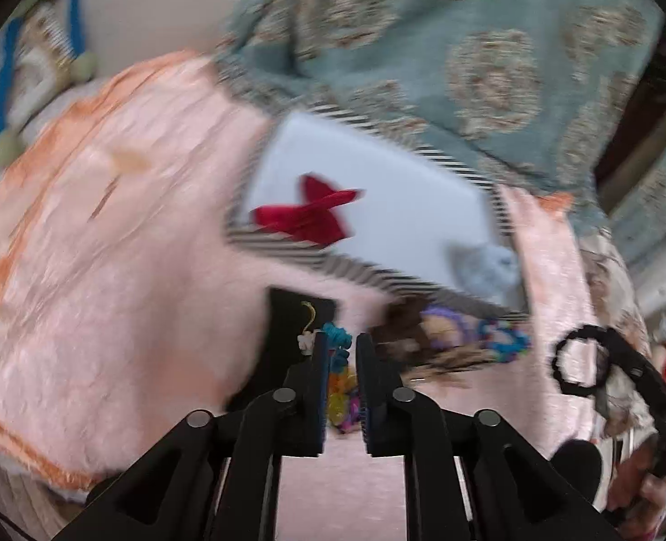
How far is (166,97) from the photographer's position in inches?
11.29

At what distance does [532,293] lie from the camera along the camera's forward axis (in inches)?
12.95

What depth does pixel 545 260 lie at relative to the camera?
1.279 feet

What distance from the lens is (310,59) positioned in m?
0.351

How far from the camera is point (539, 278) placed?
0.357 meters

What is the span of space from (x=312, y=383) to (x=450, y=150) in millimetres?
468

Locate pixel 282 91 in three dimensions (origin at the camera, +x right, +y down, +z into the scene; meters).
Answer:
(-0.076, -0.267, 0.350)

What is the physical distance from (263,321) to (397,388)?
0.139 meters

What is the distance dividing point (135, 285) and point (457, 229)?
34.8 centimetres

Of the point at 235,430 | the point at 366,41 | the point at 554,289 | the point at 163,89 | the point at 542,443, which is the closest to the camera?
the point at 235,430

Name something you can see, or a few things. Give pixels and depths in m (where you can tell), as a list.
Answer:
- multicolored loom-band bracelet [341, 396]
- pink bedspread [117, 274]: 0.155 m

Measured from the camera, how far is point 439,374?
0.728 feet

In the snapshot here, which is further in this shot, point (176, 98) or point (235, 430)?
point (176, 98)

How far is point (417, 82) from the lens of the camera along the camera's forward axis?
37.0cm

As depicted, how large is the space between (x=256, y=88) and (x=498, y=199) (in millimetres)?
397

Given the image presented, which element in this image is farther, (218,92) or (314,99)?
(314,99)

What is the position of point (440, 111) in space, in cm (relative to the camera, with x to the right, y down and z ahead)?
(18.2, -27.5, 39.9)

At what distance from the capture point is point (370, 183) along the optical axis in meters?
0.313
